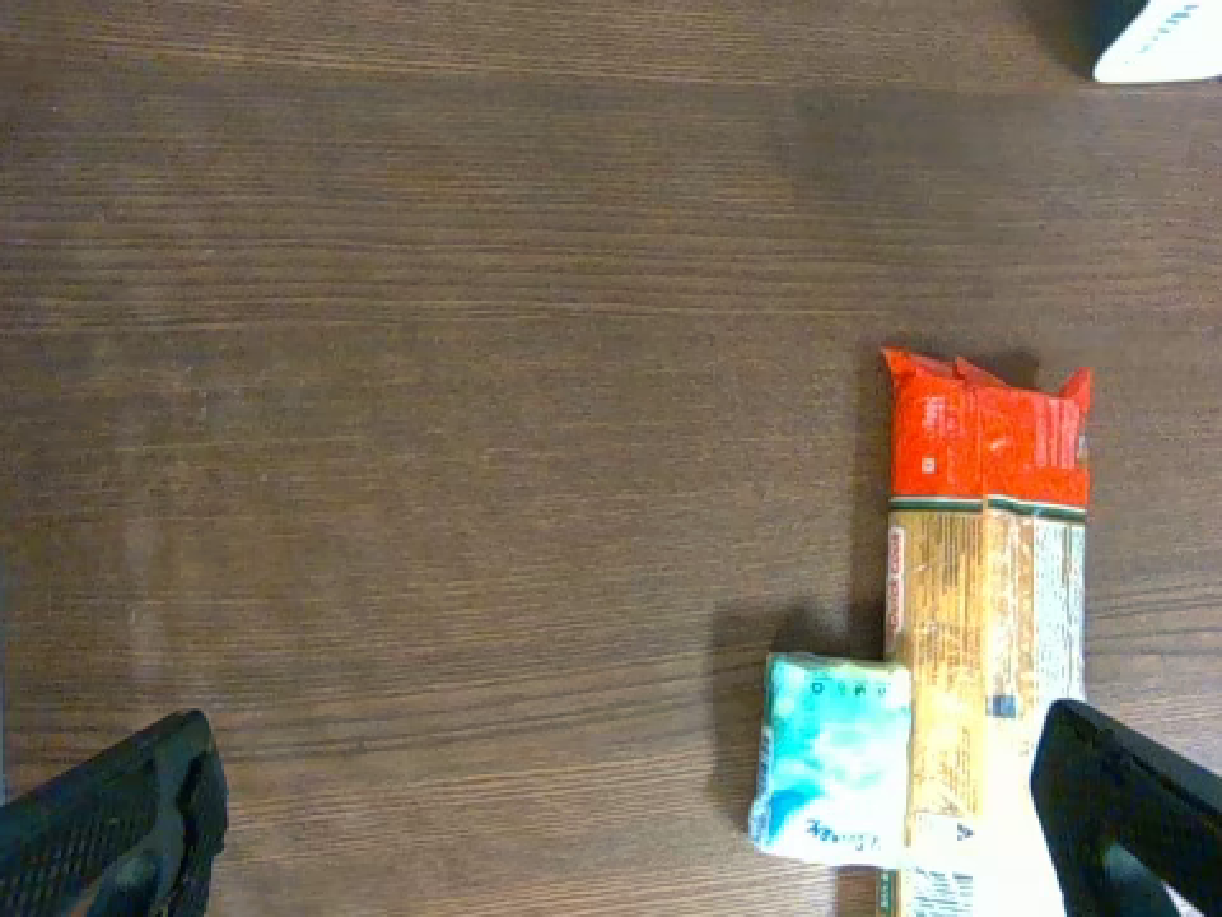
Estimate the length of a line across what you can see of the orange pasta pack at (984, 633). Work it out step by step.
True span ~ 7.6 cm
Opposite edges: (887, 632), (1080, 634)
Span in pixels = sqrt((1080 - 887)**2 + (634 - 632)**2) = 193 px
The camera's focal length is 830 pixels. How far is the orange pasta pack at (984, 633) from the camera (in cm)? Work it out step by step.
Distance from the camera = focal length * true span / span in pixels = 830 * 7.6 / 193 = 32.7 cm
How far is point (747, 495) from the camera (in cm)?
34.9
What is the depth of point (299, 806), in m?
0.30
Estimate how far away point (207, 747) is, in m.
0.10
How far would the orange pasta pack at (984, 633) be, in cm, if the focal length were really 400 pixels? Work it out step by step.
Distance from the camera = focal length * true span / span in pixels = 400 * 7.6 / 193 = 15.8 cm
